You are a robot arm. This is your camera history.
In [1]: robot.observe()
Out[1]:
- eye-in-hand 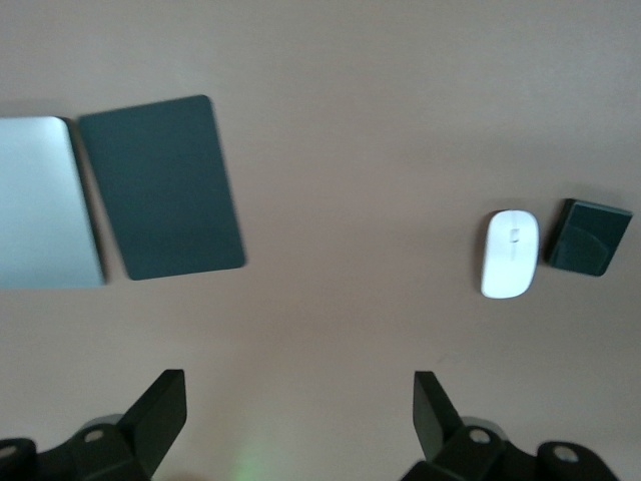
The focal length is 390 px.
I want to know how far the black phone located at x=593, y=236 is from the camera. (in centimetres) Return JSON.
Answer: {"answer_cm": 45}
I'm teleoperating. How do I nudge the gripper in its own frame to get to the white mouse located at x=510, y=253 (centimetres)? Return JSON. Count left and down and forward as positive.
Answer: {"left_cm": -23, "down_cm": -3, "forward_cm": 29}
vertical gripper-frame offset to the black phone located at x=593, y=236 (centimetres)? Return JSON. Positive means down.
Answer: {"down_cm": -5}
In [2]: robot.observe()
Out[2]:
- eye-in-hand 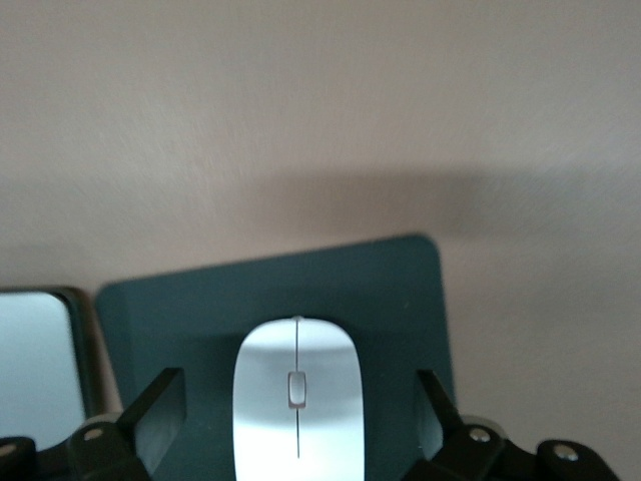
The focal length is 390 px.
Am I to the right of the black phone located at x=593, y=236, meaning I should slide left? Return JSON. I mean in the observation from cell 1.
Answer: {"answer": false}
